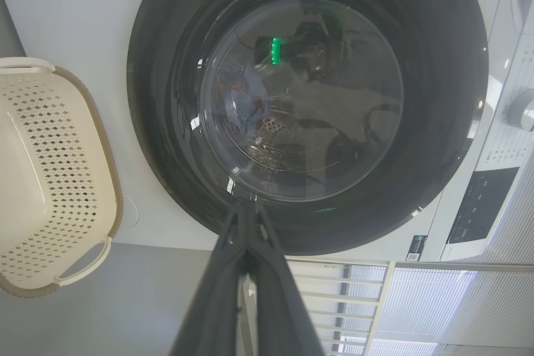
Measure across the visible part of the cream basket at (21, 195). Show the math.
Real span ≈ 28.0 cm
Opposite edges: (21, 57), (21, 296)
Span in pixels = 296 - 57 = 239 px
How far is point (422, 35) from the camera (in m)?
0.273
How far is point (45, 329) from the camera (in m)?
0.410
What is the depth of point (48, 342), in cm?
41.3
